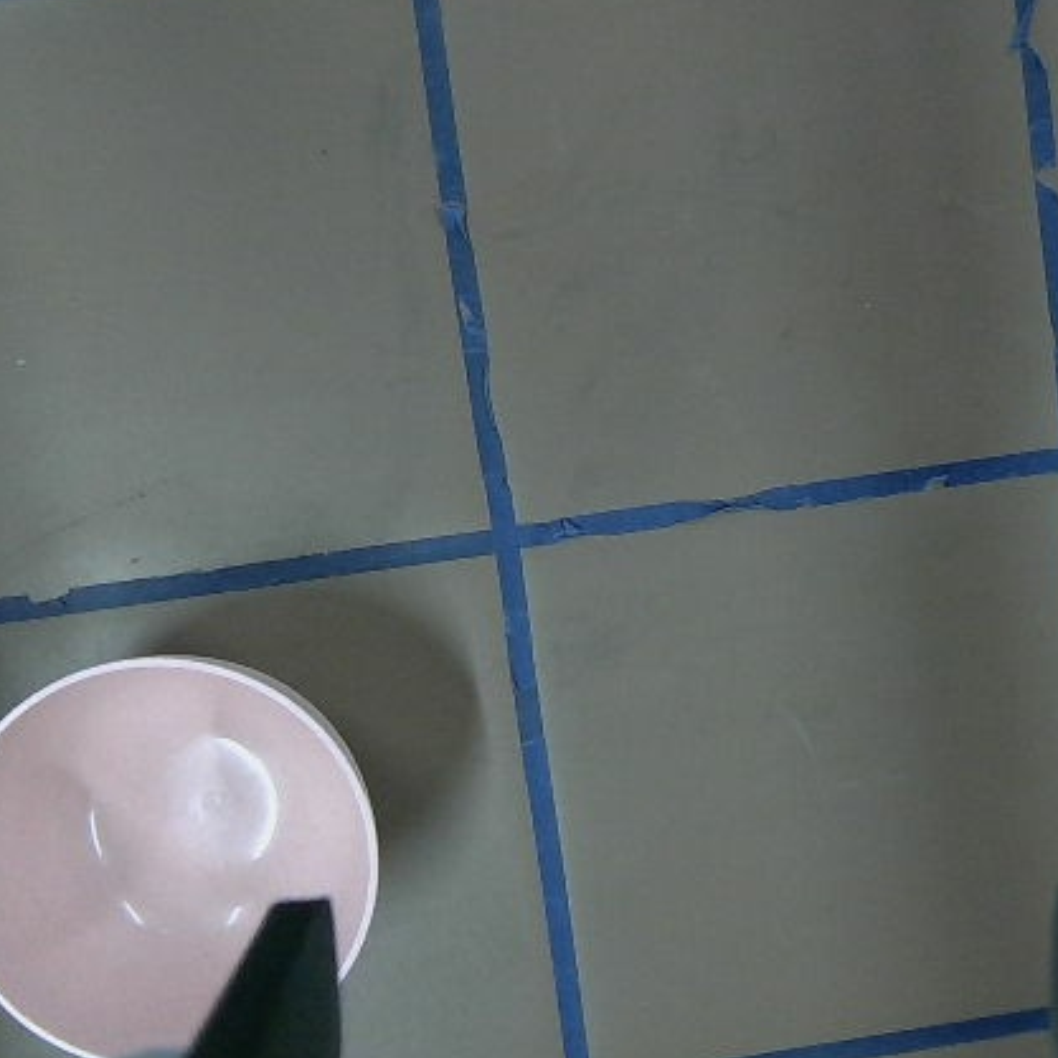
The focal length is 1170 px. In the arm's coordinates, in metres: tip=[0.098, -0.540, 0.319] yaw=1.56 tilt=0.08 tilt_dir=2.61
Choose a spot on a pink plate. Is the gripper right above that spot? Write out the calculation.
Pink plate: at (163, 797)
Where the gripper would land: (601, 619)
Gap right in the image ≈ -0.177 m
Gap up in the image ≈ -0.066 m
Image right, in the arm's axes = (cos(yaw), sin(yaw)) = (cos(1.56), sin(1.56)) = (0.011, 1.000)
Image up, in the arm's axes = (-sin(yaw), cos(yaw)) = (-1.000, 0.011)
Move = gap right × image right + gap up × image up = -0.177 × (0.011, 1.000) + (-0.066) × (-1.000, 0.011) = (0.064, -0.178) m
Target = tip + move = (0.098, -0.540) + (0.064, -0.178) = (0.162, -0.718) m
Distance to move = √(0.064² + (-0.178)²) = 0.189 m
Lined up (within 0.02 m)? 0.189 ≥ 0.02, so no
